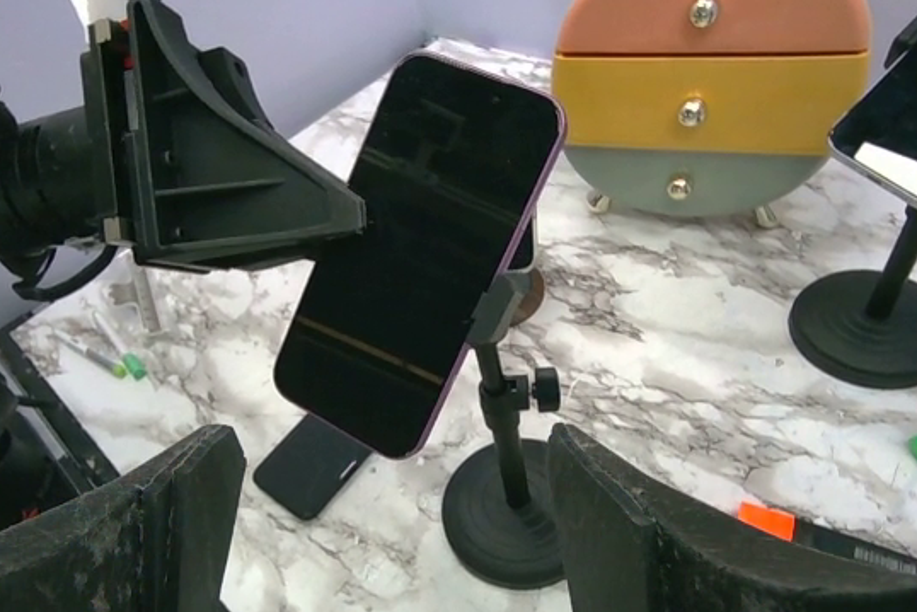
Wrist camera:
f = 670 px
Which is the closer one to the gripper tips, the stand at 496,508 or the black phone at 462,144? Answer: The black phone.
